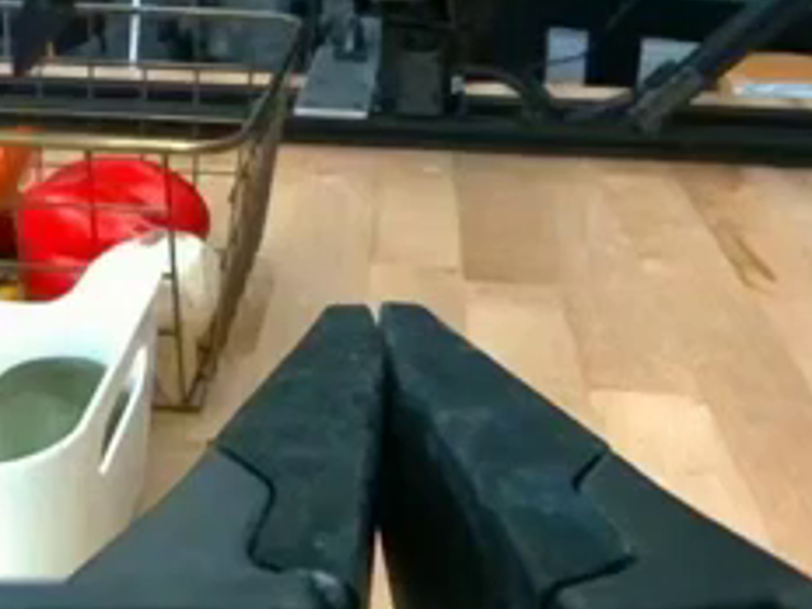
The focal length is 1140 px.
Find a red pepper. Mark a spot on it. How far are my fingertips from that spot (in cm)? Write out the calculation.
Where the fingertips would meet: at (385, 349), depth ≈ 11.0 cm
Red pepper: at (110, 197), depth ≈ 48.1 cm
Forward = object depth − fingertip depth = 48.1 − 11.0 = 37.1 cm
Right of the fingertips ≈ -8.2 cm
Down from the fingertips ≈ 0.1 cm
Total distance = √(forward² + right² + down²) = √(37.1² + (-8.2)² + 0.1²) = 38.0 cm
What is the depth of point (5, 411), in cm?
35.6
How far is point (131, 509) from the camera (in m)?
0.38
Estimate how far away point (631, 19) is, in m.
1.05
